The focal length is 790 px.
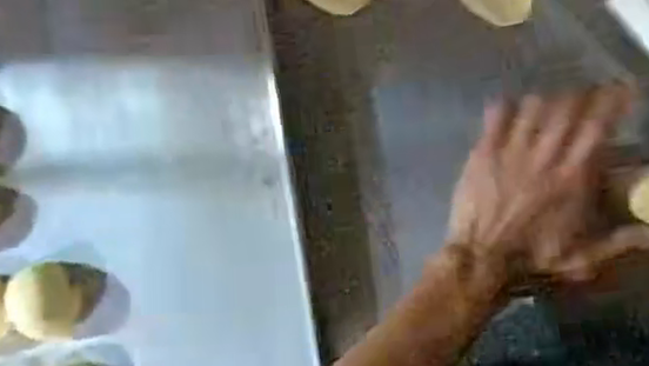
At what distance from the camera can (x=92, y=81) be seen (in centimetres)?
62.1

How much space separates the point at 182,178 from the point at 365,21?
18.2cm

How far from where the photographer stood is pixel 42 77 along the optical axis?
630 mm

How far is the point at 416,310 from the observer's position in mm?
490

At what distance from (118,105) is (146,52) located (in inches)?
1.79

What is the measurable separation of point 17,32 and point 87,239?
174mm

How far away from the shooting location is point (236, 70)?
0.589 meters

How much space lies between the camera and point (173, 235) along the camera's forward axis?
2.016 feet

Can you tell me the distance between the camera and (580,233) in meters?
0.510

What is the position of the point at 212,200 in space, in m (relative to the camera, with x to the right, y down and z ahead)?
(-0.083, 0.011, 0.607)

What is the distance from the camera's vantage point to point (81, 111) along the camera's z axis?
62.1 centimetres

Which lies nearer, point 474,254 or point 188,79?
point 474,254

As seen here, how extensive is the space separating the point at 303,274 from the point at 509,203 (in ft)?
0.502

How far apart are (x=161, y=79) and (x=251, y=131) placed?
8.2cm

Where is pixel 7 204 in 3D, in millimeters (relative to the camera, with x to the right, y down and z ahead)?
(-233, 13, 614)

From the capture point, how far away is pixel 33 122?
2.055ft

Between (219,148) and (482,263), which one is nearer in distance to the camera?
(482,263)

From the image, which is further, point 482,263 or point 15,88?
point 15,88

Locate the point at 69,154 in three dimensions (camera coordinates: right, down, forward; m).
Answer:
(-0.192, -0.024, 0.621)

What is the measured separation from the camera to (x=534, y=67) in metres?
0.536

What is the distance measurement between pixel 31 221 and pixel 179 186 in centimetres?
11.1
